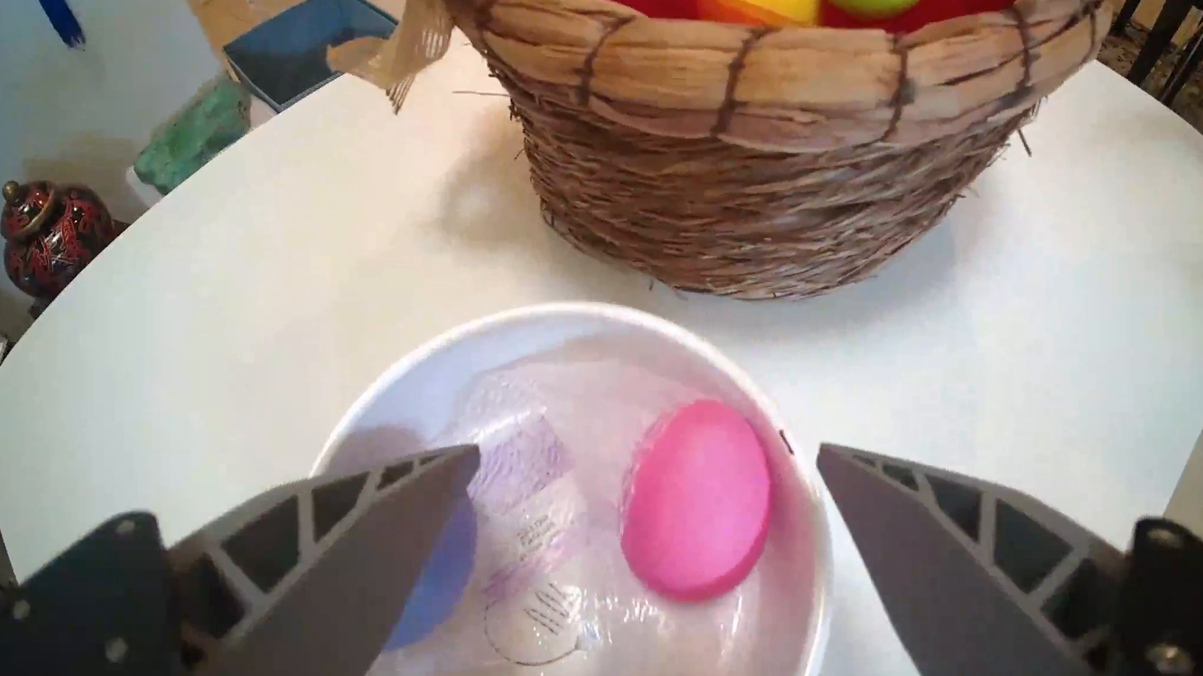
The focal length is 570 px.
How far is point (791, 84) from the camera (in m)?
0.127
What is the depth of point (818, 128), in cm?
13.3
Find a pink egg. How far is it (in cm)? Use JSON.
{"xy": [697, 512], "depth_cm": 13.8}
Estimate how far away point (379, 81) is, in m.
0.185
